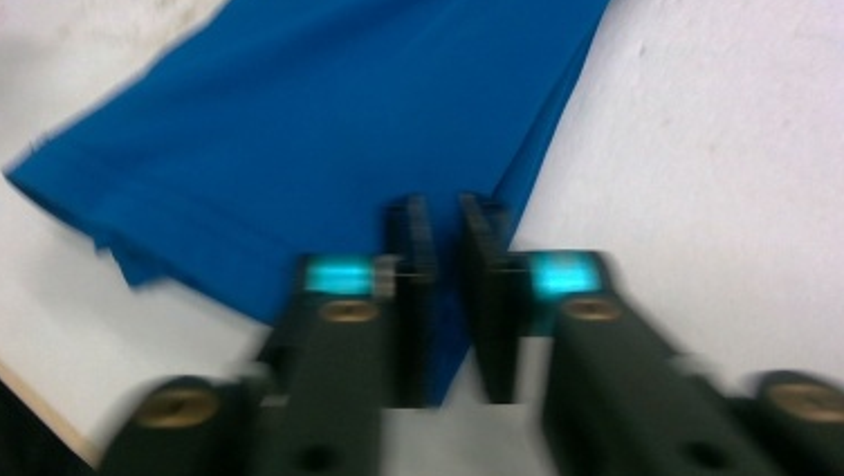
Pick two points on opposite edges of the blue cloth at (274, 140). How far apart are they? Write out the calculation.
Physical size ~ 17.2 cm
Opposite edges: (67, 223), (599, 13)
Size in pixels = sqrt((599 - 67)**2 + (223 - 13)**2) = 572 px
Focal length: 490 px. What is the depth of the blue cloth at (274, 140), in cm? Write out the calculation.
Distance from the camera = focal length * physical size / size in pixels = 490 * 17.2 / 572 = 14.7 cm
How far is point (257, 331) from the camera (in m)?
0.12
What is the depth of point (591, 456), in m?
0.06
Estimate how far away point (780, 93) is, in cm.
12.3
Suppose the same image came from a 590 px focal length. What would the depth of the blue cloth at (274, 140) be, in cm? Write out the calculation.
Distance from the camera = focal length * physical size / size in pixels = 590 * 17.2 / 572 = 17.7 cm
